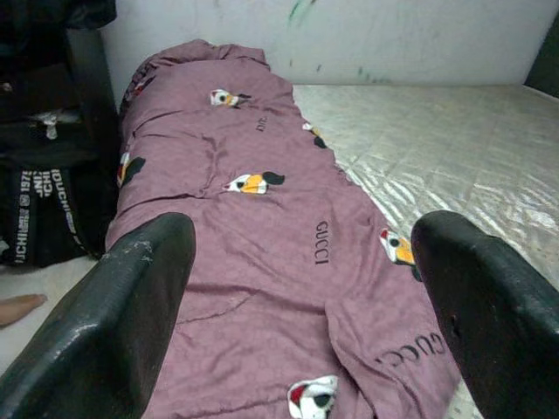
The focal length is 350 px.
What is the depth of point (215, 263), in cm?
56.0
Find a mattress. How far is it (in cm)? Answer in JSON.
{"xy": [472, 152], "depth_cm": 103.7}
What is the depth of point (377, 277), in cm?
56.4
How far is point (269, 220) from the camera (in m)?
0.663
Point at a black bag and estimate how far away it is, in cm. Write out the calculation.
Position in the image: (57, 191)
Opposite edges: (58, 125), (58, 262)
Apparent span = 262 − 125 = 137 px
Physical span ≈ 40.4 cm
Depth = focal length × physical span / apparent span = 350 × 40.4 / 137 = 103.2 cm
